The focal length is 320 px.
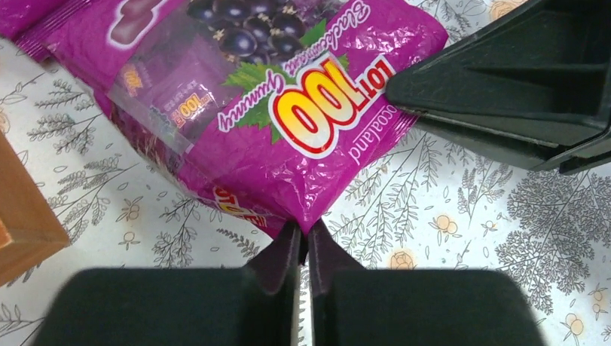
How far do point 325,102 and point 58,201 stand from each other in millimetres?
168

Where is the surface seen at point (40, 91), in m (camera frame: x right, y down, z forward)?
(-0.163, -0.050, 0.200)

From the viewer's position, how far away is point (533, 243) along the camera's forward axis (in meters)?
0.23

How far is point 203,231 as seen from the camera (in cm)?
19.8

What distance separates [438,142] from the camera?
0.775ft

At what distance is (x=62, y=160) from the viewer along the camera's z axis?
0.636 feet

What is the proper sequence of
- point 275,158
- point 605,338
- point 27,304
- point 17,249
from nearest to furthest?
point 275,158 → point 17,249 → point 27,304 → point 605,338

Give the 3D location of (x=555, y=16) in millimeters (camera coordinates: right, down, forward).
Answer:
(105, -66, 134)

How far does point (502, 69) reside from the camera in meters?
0.13

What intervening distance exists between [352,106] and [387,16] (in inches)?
1.90

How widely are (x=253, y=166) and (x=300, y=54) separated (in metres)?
0.05

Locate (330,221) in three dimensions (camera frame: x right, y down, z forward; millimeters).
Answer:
(16, 32, 211)

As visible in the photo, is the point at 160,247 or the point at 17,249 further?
the point at 160,247

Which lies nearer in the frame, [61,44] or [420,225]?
[61,44]

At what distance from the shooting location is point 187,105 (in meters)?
0.12

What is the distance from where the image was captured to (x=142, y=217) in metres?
0.19

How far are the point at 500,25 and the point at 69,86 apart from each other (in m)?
0.24

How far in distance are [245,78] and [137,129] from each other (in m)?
0.05

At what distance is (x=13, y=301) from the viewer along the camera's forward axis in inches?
6.86

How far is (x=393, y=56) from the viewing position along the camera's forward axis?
14.4 cm

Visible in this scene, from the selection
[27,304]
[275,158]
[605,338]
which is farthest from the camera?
[605,338]

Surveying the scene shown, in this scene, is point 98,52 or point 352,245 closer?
point 98,52

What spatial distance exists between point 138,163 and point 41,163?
0.176ft
